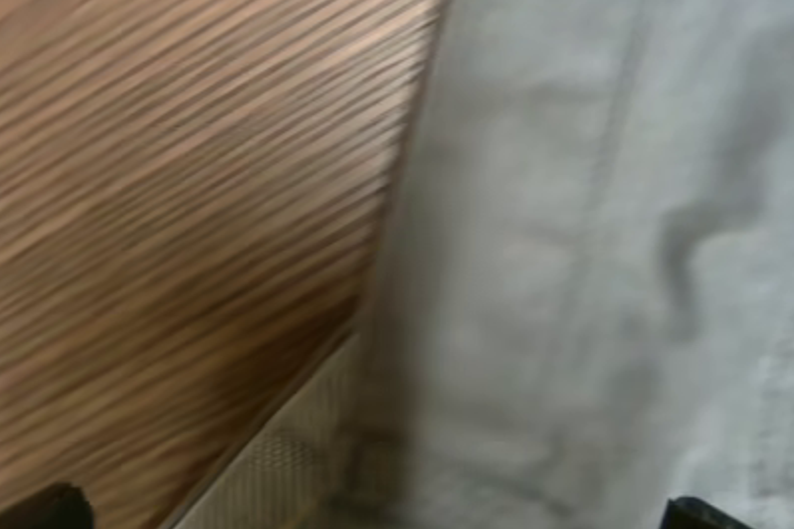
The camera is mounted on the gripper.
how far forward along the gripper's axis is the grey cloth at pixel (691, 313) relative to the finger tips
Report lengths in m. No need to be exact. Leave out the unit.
0.05
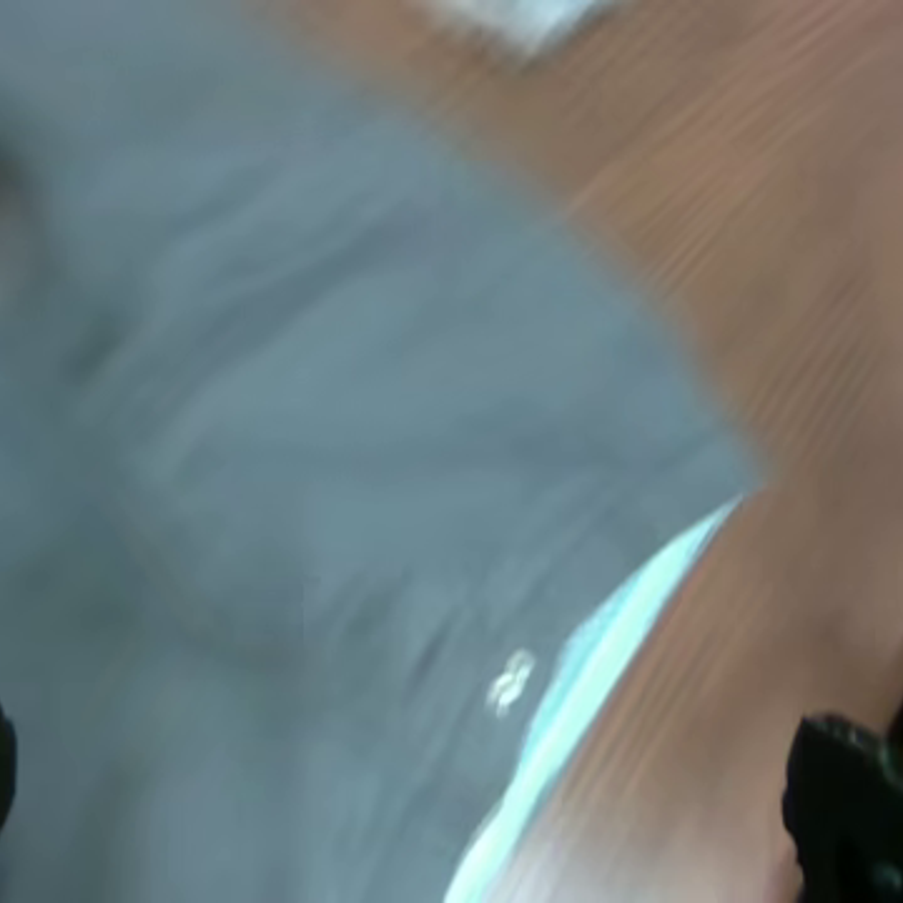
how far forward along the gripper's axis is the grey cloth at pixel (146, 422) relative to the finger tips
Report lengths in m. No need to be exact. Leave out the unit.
0.26
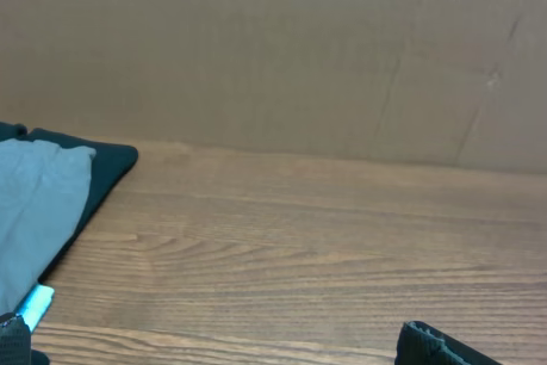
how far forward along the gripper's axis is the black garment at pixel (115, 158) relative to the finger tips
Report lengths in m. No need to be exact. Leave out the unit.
0.41
